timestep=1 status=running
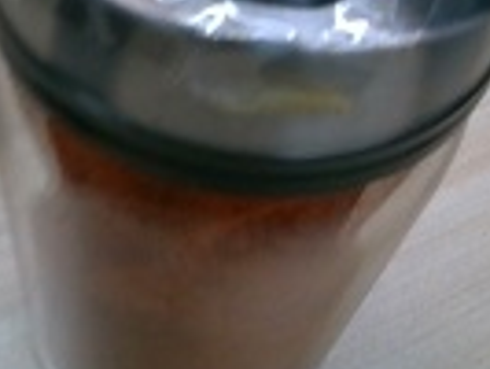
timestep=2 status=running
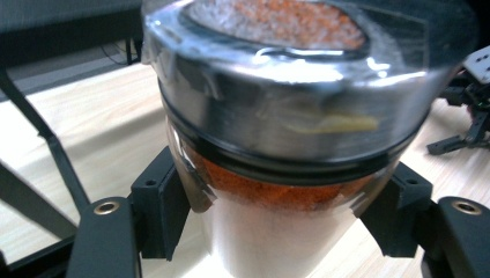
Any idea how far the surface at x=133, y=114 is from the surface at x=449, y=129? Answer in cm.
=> ~46 cm.
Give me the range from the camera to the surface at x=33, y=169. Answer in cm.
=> ~28 cm.
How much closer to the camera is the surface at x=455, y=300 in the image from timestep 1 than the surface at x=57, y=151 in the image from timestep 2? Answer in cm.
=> 8 cm.
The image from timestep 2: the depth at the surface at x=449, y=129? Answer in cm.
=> ~38 cm.
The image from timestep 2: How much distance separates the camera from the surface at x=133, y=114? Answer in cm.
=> ~34 cm.
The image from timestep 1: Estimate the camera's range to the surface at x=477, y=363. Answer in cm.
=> ~20 cm.
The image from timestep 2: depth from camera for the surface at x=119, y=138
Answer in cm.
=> ~31 cm.
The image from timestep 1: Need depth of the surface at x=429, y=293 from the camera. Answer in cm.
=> ~21 cm.
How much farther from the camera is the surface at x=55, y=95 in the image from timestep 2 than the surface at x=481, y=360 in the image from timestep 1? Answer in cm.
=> 15 cm.
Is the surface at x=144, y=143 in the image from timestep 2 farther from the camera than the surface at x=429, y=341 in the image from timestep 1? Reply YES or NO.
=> YES.
